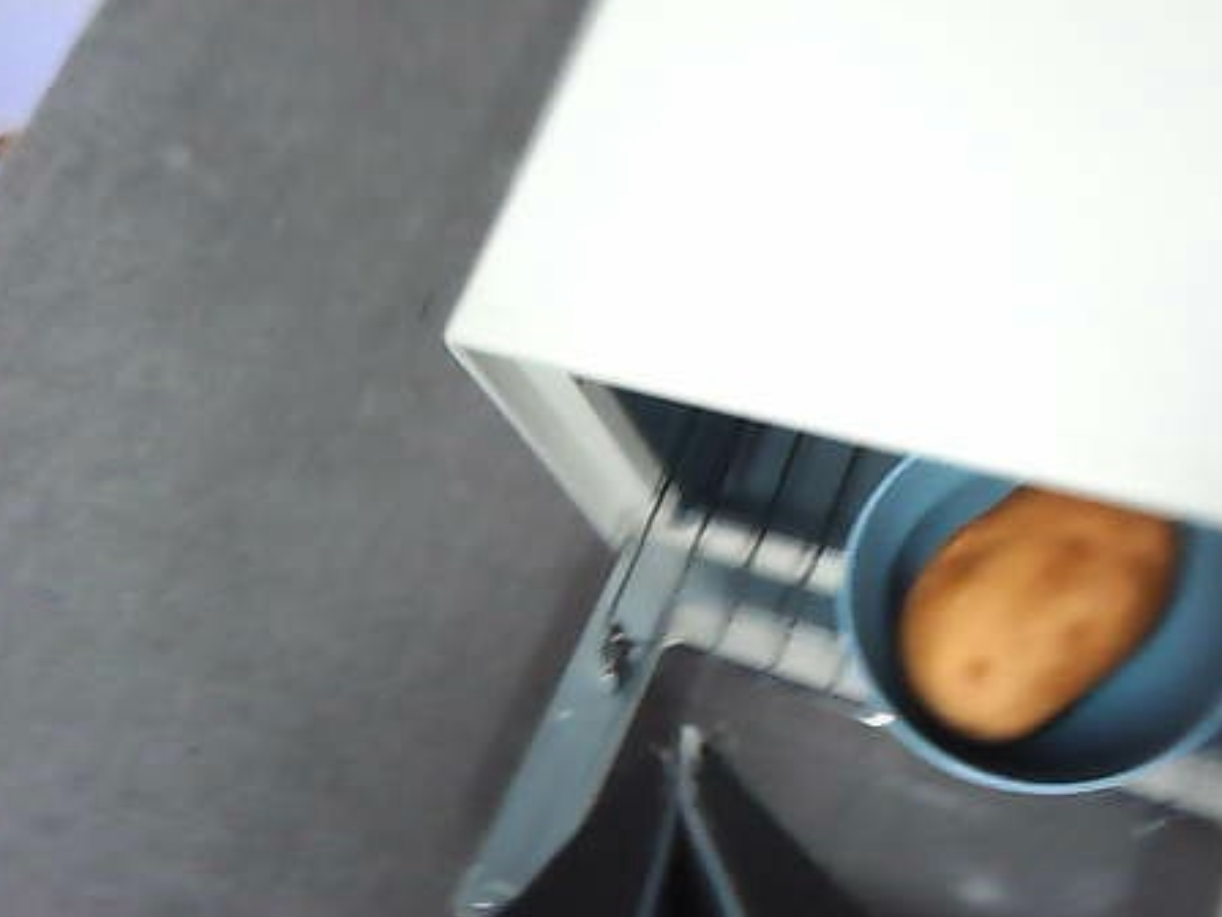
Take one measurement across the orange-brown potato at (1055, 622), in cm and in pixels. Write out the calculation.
Actual size ~ 5.7 cm
Endpoints: (972, 523), (1101, 678)
Apparent size = sqrt((1101 - 972)**2 + (678 - 523)**2) = 202 px
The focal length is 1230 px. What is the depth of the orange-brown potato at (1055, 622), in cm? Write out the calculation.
Depth = focal length * actual size / apparent size = 1230 * 5.7 / 202 = 34.7 cm
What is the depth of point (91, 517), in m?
0.635
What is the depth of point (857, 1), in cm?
35.8
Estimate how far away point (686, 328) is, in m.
0.329
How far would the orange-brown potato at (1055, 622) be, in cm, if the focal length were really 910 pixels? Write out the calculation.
Depth = focal length * actual size / apparent size = 910 * 5.7 / 202 = 25.7 cm
